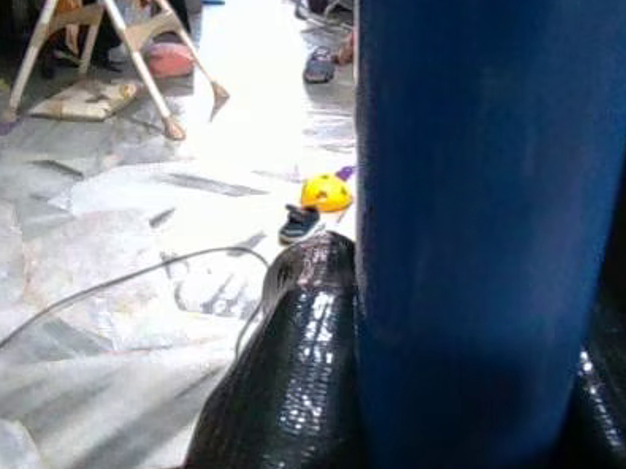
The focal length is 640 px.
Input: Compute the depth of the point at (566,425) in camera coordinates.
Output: approx. 0.06 m
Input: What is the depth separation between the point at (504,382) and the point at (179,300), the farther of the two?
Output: approx. 1.41 m
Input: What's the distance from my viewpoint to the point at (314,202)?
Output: approx. 1.82 m
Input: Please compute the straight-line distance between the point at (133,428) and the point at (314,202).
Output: approx. 0.86 m
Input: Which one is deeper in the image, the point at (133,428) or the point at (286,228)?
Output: the point at (286,228)
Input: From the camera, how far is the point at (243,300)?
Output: approx. 1.47 m
